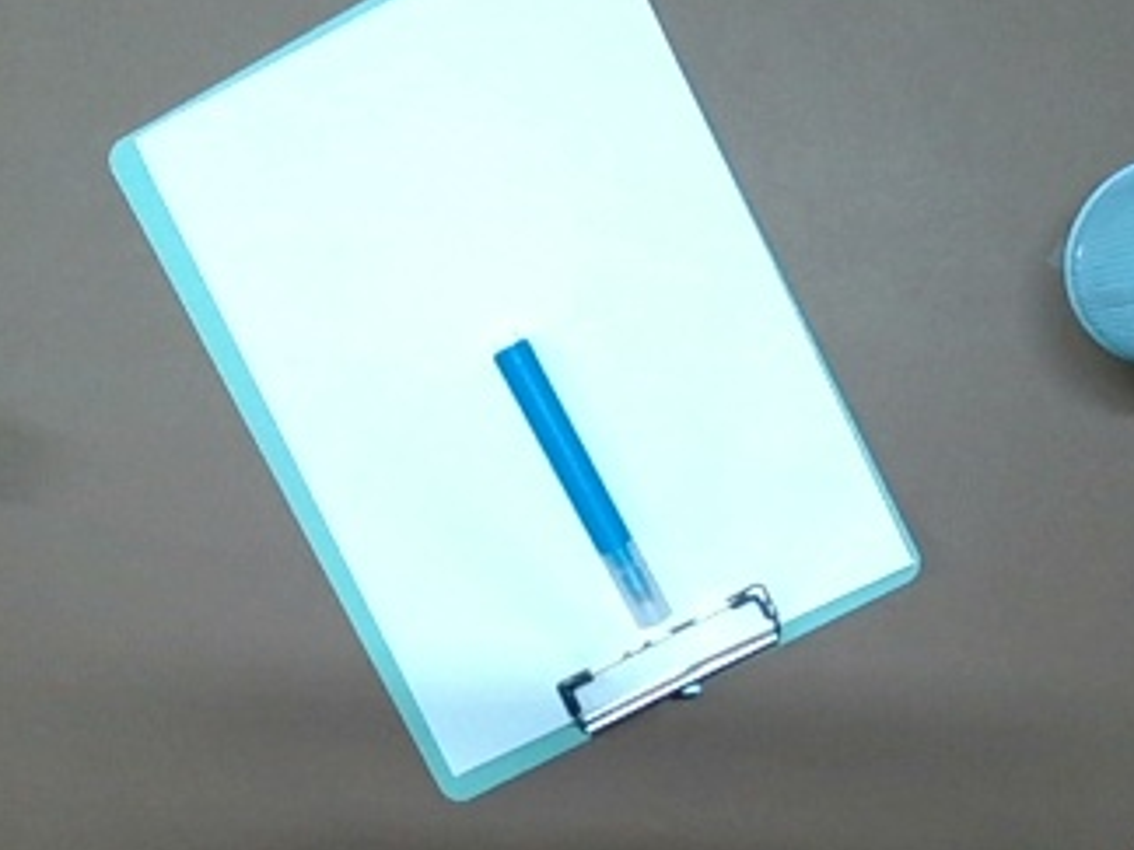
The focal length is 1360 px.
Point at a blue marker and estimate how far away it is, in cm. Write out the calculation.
Pixel: (530, 386)
Opposite edges: (509, 346), (657, 624)
Apparent span = sqrt((657 - 509)**2 + (624 - 346)**2) = 315 px
True span ~ 12.8 cm
Depth = focal length * true span / apparent span = 1360 * 12.8 / 315 = 55.3 cm
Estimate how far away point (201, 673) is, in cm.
57.8
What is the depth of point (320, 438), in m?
0.56
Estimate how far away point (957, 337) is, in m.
0.54
